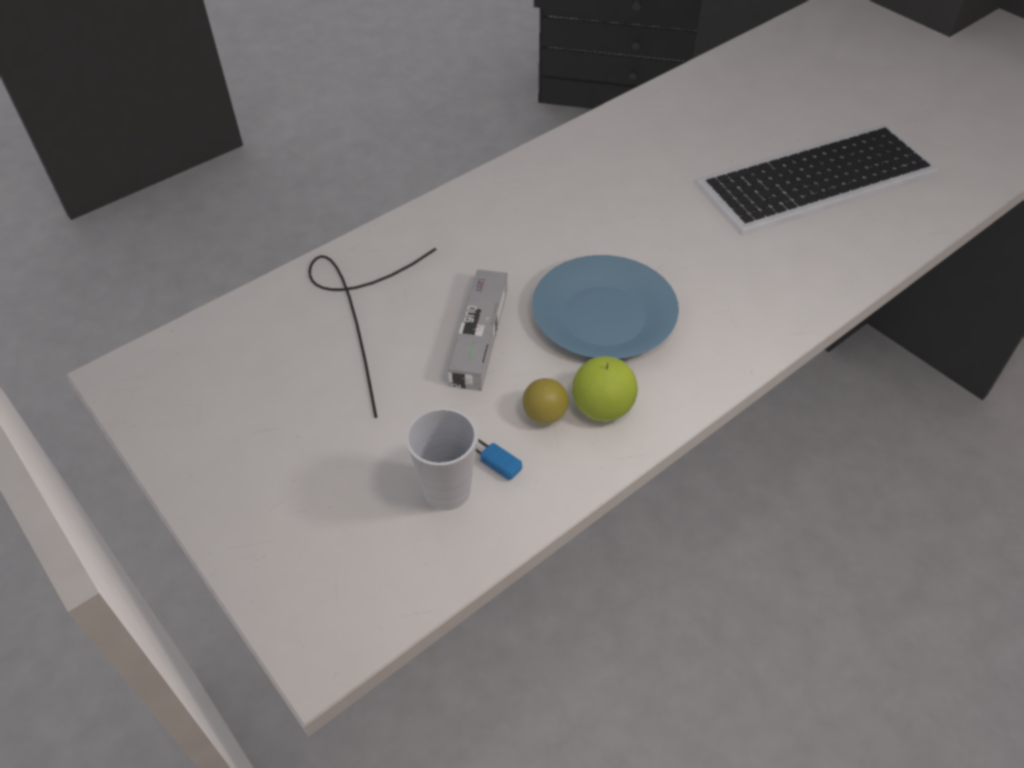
**Question:** What distance separates the plug at x=499, y=460 from the camera in centimetres? Roughly is fine. Format: JSON
**Answer:** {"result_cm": 107}

**Question:** Which sits closer to the camera, the ball at x=545, y=401 or point x=725, y=197, in this frame? Format: JSON
**Answer:** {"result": "ball at x=545, y=401"}

**Question:** Please tell me the depth of point x=41, y=497 as seen from the camera. In centimetres, please. Roughly is fine. Format: JSON
**Answer:** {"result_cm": 61}

**Question:** Which is closer to where the photo was taken from, point x=39, y=98 or point x=258, y=404? Format: JSON
**Answer:** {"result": "point x=258, y=404"}

**Question:** Is it point x=36, y=125 or the box at x=478, y=330 that's closer to the camera? Format: JSON
**Answer:** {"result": "box at x=478, y=330"}

**Question:** What's the z-distance of point x=402, y=344 from the camera in centimetres? Roughly is fine. Format: JSON
**Answer:** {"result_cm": 122}

**Question:** Report the depth value at point x=107, y=216. In centimetres, please. Roughly is fine. Format: JSON
**Answer:** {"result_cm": 276}

